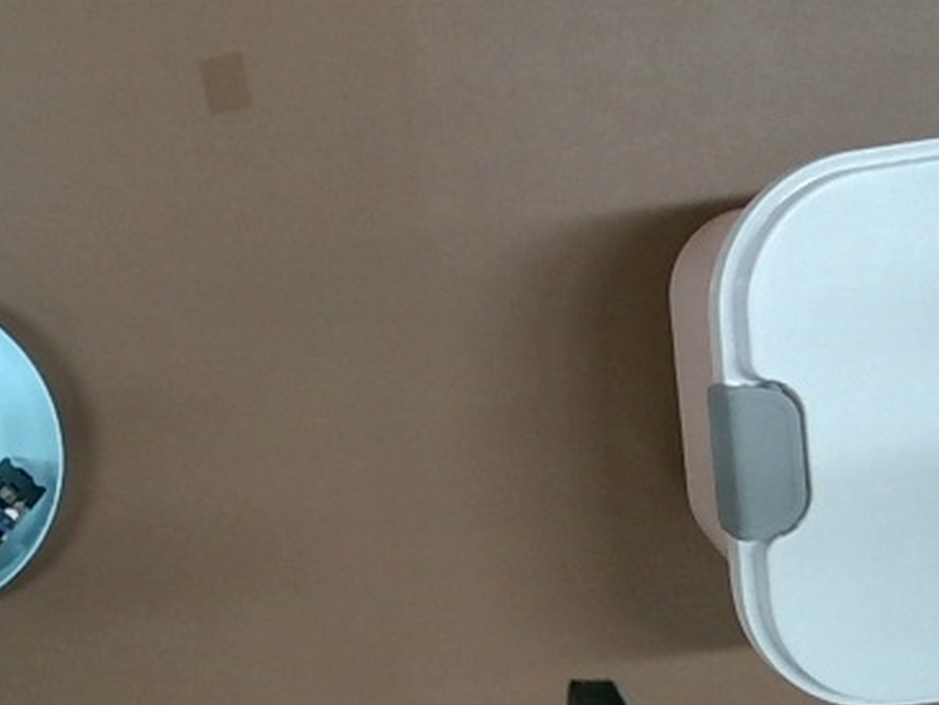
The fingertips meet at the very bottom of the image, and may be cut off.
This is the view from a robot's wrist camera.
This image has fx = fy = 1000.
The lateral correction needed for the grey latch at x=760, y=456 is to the right.
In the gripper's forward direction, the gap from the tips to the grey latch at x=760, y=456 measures 23.7 cm.
